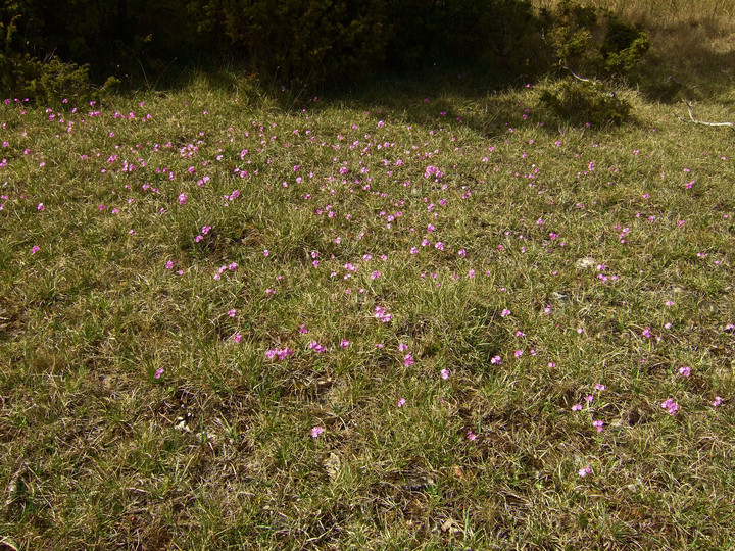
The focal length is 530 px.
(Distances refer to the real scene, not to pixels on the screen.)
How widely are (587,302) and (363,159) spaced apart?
2.31m

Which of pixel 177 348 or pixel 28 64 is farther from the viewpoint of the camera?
pixel 28 64

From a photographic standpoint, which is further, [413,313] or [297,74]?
[297,74]

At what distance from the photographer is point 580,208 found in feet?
13.6

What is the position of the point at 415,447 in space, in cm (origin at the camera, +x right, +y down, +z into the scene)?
(21, 74, 226)

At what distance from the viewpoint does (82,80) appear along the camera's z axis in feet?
17.6

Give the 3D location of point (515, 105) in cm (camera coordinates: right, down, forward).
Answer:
(169, -194, 601)

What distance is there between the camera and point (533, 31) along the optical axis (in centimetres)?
724

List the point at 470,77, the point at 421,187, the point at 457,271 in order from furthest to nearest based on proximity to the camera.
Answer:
1. the point at 470,77
2. the point at 421,187
3. the point at 457,271

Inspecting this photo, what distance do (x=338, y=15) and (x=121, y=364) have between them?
469 centimetres

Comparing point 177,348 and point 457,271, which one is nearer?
point 177,348

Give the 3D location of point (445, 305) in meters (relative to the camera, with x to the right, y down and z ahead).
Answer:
(0.43, 0.17, 2.92)

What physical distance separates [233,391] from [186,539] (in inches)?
27.4

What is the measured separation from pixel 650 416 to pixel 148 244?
9.99ft

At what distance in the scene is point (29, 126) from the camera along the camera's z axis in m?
4.90

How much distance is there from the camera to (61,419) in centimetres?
235

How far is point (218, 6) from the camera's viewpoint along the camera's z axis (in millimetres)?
5742

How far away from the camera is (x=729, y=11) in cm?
1003

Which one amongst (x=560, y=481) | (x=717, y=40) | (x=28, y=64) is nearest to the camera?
(x=560, y=481)

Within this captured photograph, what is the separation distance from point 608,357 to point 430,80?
4.91 meters

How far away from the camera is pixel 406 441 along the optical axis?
90.1 inches

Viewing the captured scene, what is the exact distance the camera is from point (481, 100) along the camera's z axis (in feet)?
20.0

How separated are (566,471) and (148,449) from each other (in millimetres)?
1772
